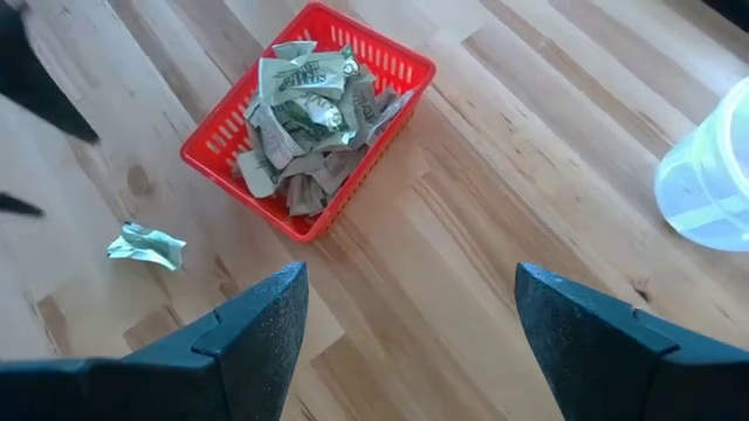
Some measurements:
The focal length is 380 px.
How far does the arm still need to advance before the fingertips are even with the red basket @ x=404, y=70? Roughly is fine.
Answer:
roughly 20 centimeters
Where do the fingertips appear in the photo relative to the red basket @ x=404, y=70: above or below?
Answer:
below
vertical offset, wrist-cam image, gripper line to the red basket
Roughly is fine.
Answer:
5 centimeters up
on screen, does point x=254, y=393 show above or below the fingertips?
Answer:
below
